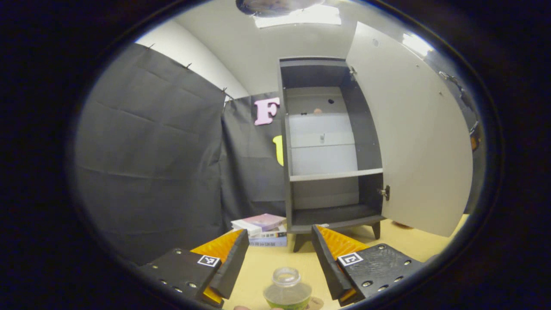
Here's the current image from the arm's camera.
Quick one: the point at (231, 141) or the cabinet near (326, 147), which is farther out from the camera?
point at (231, 141)

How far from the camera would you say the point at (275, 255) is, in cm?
44.7

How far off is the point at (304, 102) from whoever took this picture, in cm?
81.5

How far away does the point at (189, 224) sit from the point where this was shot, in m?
0.735

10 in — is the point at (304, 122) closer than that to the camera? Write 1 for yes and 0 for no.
0

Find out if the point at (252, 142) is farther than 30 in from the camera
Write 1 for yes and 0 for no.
1

